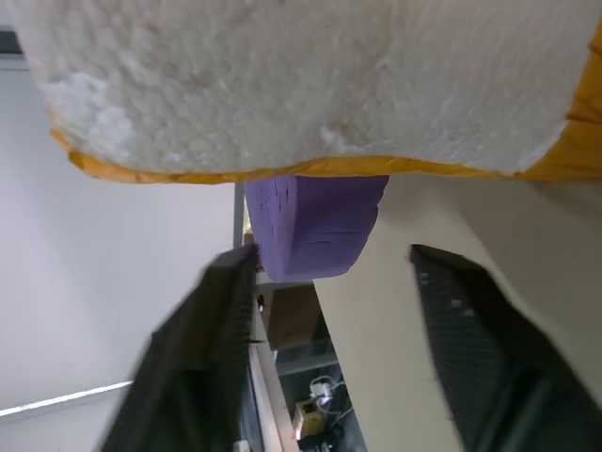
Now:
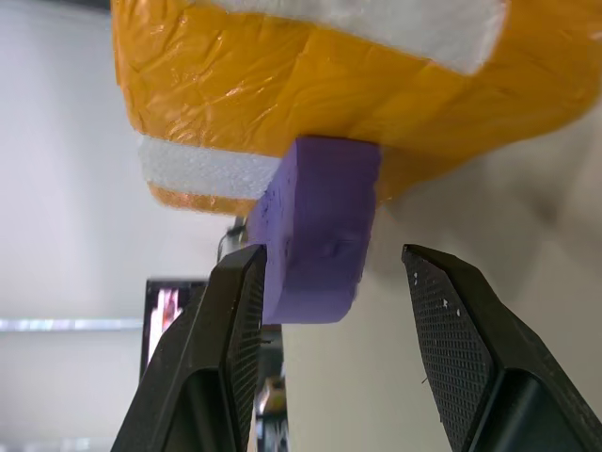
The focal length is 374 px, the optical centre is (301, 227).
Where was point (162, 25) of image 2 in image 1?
moved
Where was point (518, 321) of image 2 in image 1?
on the gripper
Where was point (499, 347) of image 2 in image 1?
on the gripper
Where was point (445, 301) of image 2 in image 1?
on the gripper
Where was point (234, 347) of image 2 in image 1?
on the gripper
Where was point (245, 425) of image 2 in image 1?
on the gripper
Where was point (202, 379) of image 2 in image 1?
on the gripper
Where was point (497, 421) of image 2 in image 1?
on the gripper
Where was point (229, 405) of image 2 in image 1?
on the gripper
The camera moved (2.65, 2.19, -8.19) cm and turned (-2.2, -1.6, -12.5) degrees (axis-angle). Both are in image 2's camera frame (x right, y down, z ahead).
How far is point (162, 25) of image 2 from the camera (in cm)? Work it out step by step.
Match in image 1: it moved, so can't triangulate
Estimated depth ≈ 7.0 cm
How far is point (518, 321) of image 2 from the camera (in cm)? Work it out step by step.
Match in image 1: it moves with the camera, so can't triangulate
Estimated depth ≈ 6.8 cm
